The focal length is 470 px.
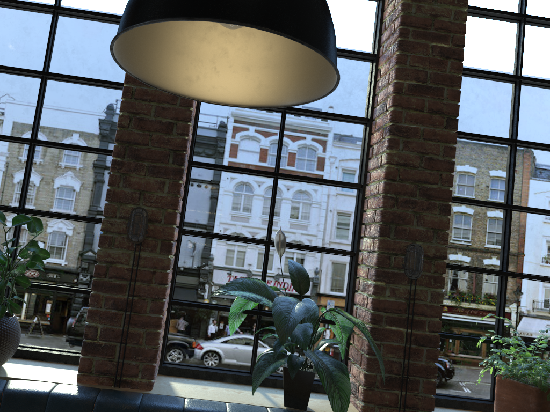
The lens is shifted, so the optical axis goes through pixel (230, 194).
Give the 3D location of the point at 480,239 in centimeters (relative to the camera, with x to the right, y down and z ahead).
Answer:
(128, 23, 242)

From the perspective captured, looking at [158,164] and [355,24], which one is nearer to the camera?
[158,164]

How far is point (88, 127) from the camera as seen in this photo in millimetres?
2353

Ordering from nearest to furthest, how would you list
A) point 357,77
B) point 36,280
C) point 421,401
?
point 421,401, point 36,280, point 357,77

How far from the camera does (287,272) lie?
7.70 ft

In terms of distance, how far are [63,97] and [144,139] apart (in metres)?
0.59

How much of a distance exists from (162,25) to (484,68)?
199cm

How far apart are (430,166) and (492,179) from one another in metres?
0.56

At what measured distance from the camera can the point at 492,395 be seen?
2.35 m

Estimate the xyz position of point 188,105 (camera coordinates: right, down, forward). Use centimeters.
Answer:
(-19, -39, 210)

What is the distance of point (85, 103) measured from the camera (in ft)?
7.75

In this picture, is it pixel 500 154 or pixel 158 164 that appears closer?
pixel 158 164

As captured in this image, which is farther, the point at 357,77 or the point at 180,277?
the point at 357,77

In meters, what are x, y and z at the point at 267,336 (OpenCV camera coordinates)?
(0.17, 0.65, 2.14)

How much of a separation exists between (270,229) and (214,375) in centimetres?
74

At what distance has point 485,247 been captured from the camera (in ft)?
7.94

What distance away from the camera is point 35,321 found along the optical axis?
7.38 feet

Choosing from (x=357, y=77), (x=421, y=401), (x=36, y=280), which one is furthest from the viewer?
(x=357, y=77)

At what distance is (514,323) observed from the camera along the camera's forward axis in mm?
2389

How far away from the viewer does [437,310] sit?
2.08m

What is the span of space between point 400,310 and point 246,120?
3.79ft

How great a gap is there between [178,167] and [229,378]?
1.03 metres

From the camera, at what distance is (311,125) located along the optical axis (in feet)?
7.95
